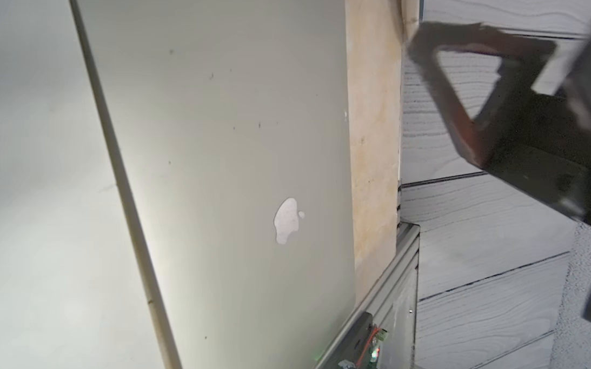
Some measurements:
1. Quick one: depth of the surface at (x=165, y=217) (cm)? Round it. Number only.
19
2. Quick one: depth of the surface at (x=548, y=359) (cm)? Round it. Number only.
60
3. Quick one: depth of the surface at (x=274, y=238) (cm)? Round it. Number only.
28
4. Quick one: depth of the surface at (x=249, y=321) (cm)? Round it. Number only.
27
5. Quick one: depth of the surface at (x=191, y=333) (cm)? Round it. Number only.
22
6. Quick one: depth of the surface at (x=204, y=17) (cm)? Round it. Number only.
19
